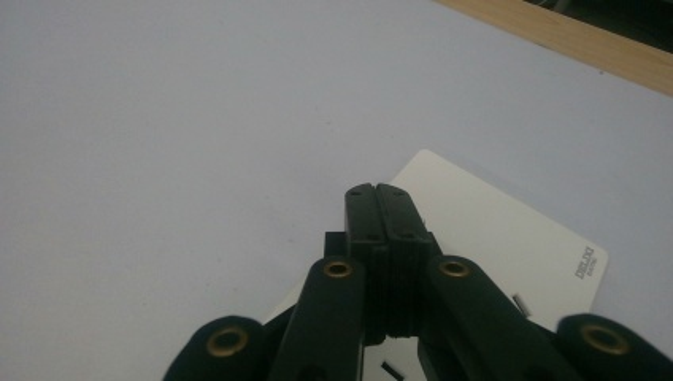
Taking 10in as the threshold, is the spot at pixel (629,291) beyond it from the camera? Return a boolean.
False
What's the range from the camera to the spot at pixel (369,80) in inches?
Roughly 9.1in from the viewpoint.
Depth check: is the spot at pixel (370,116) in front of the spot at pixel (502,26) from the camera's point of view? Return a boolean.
True
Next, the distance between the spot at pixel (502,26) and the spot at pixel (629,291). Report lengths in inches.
It comes to 9.4in.
